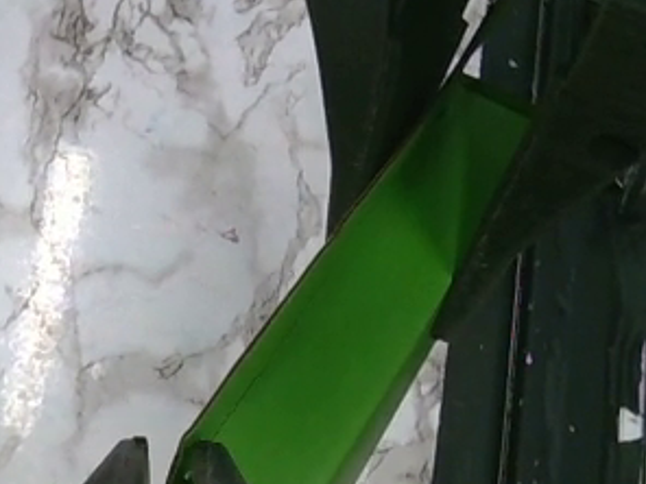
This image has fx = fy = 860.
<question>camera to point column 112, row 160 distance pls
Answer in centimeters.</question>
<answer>39.5 centimeters</answer>
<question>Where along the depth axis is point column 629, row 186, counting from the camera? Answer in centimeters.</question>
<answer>45.7 centimeters</answer>
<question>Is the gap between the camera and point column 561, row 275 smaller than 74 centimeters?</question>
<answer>yes</answer>
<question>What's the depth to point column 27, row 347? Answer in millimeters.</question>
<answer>352 millimeters</answer>
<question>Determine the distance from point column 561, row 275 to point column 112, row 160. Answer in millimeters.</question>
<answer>222 millimeters</answer>
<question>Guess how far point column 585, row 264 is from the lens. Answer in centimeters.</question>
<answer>43.8 centimeters</answer>
